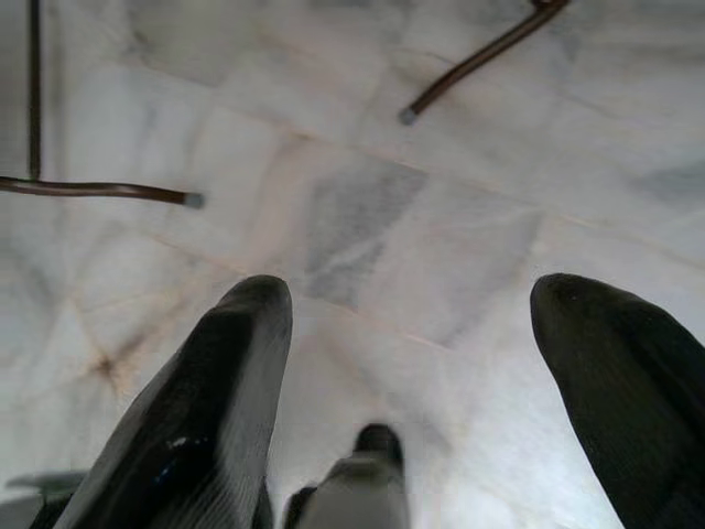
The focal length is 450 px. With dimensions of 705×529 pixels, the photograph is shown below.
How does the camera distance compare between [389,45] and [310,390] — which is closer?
[310,390]

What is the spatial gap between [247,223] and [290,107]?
0.23 m

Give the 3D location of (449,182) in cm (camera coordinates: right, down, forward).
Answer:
(15.3, -12.1, 70.3)

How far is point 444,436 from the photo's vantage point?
0.61m

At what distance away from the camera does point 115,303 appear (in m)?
0.76

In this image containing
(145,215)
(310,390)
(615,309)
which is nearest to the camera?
(615,309)

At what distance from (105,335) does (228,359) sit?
0.79 meters

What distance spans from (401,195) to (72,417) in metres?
0.64

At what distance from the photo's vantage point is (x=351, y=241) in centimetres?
70.3

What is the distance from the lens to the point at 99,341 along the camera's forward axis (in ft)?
2.42

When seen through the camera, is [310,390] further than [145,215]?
No

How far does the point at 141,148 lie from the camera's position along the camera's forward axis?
32.53 inches

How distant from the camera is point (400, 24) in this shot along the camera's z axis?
2.735 ft

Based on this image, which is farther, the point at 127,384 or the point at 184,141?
the point at 184,141

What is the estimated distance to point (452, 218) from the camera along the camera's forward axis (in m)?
0.69

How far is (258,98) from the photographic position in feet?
2.70

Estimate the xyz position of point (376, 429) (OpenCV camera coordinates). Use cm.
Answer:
(3.2, 24.0, 62.6)

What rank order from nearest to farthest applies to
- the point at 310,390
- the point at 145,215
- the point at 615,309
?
the point at 615,309, the point at 310,390, the point at 145,215

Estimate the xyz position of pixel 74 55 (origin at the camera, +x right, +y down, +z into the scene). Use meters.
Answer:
(-0.562, -0.409, 0.887)

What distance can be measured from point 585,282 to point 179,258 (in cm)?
75.2

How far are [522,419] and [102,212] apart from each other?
78.0 centimetres

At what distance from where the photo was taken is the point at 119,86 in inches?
33.82

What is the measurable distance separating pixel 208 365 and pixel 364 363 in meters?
0.61
